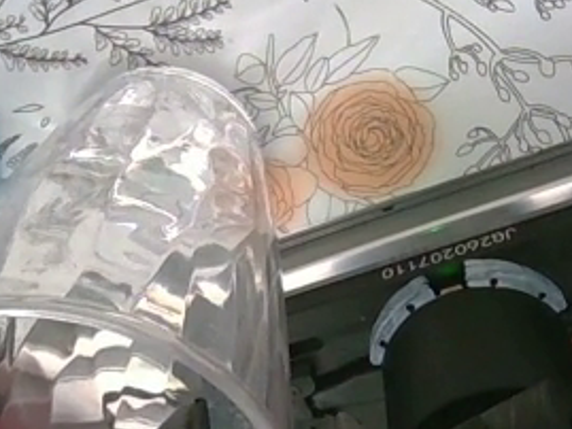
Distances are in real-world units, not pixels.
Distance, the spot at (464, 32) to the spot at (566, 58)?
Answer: around 1.2 inches
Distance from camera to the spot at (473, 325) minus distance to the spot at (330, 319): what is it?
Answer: around -1.5 inches
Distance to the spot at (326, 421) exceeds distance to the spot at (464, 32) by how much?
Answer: around 2.2 inches
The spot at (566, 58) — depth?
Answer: around 9.7 inches
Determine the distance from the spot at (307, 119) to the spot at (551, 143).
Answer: around 2.9 inches
